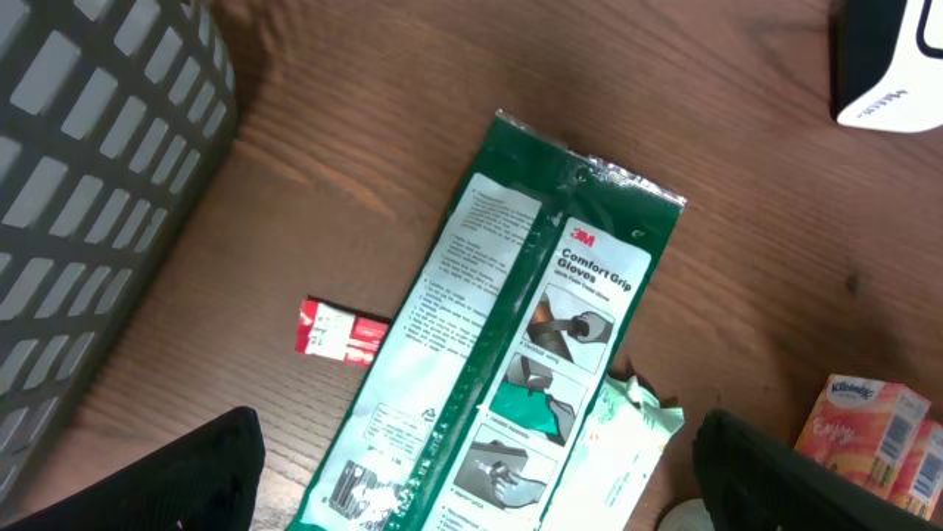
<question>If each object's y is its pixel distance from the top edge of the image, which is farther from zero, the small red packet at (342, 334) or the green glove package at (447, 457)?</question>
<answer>the green glove package</answer>
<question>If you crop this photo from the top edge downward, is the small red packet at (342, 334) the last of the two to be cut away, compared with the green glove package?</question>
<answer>no</answer>
